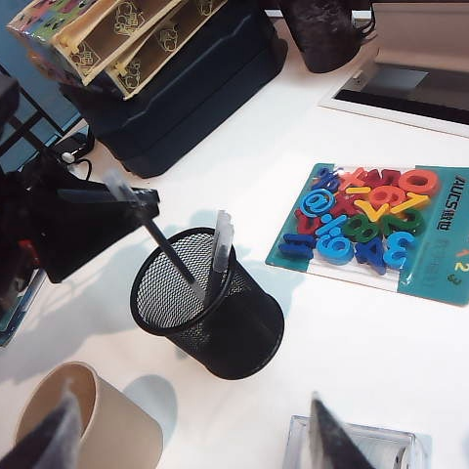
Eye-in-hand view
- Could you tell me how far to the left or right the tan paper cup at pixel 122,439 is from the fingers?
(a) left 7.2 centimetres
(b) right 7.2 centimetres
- (a)
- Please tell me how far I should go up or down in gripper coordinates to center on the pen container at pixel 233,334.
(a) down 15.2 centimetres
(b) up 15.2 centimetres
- (a)
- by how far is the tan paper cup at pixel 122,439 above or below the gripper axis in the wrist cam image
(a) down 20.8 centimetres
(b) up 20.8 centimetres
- (a)
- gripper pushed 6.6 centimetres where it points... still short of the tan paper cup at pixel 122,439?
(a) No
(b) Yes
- (b)
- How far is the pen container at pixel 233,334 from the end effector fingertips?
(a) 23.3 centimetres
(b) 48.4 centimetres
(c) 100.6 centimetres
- (a)
